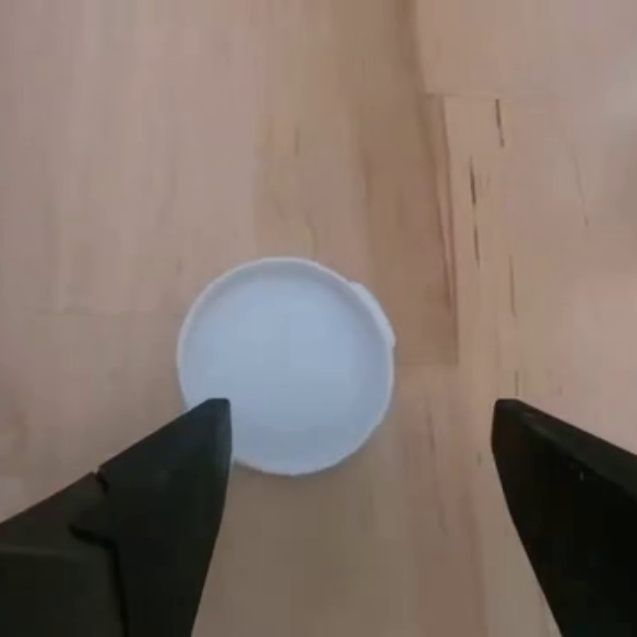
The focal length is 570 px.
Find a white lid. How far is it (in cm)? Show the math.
Position in the image: (285, 347)
Edge pixels: (215, 279), (364, 443)
Apparent size = √((364 - 215)² + (443 - 279)²) = 222 px
Physical size ≈ 4.5 cm
Depth = focal length · physical size / apparent size = 570 · 4.5 / 222 = 11.6 cm
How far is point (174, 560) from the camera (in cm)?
7.5
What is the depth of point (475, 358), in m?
0.134
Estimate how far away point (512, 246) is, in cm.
14.3
